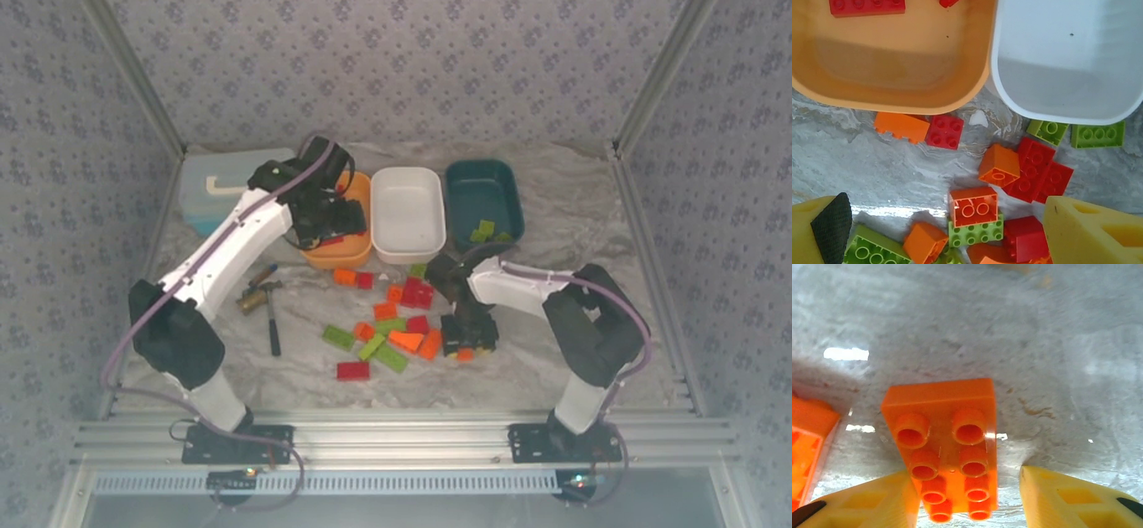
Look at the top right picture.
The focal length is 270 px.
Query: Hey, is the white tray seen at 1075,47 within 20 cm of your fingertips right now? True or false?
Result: False
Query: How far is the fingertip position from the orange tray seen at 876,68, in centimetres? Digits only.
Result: 19.1
